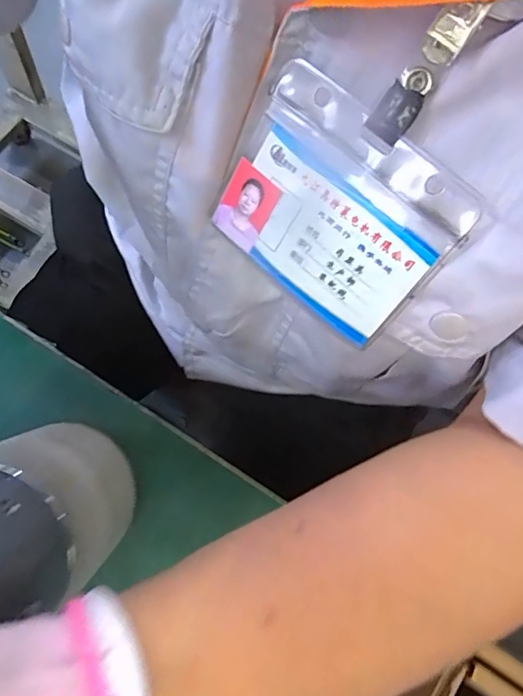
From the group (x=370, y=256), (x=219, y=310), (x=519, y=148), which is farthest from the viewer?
(x=219, y=310)

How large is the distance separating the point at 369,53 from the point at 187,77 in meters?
0.071

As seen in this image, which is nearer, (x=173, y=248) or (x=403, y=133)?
(x=403, y=133)

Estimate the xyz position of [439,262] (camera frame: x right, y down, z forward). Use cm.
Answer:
(6.5, -3.1, 17.6)

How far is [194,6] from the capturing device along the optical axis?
0.175 metres

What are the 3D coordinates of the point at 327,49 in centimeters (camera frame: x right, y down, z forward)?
(2.5, -11.4, 18.0)

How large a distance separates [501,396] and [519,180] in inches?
3.33

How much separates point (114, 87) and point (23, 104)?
1139 mm

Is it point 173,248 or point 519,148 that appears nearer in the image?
point 519,148

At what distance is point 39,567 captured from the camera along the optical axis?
0.192 metres

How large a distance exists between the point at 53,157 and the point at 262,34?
1.234 meters

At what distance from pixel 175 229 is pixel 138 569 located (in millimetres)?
204

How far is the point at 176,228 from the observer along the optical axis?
24.6cm

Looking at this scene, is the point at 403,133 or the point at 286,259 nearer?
the point at 403,133

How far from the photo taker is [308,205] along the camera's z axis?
0.197 meters

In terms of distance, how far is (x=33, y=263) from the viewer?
98.4 centimetres

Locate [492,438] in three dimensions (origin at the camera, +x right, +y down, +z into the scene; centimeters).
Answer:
(9.7, 3.8, 20.7)

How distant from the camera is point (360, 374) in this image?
0.267m

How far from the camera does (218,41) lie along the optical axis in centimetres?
17.7

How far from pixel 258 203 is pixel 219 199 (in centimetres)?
2.2

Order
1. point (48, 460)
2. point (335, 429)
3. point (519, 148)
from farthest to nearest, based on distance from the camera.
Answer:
point (335, 429) → point (48, 460) → point (519, 148)

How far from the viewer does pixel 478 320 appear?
0.185m

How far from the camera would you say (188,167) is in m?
0.211
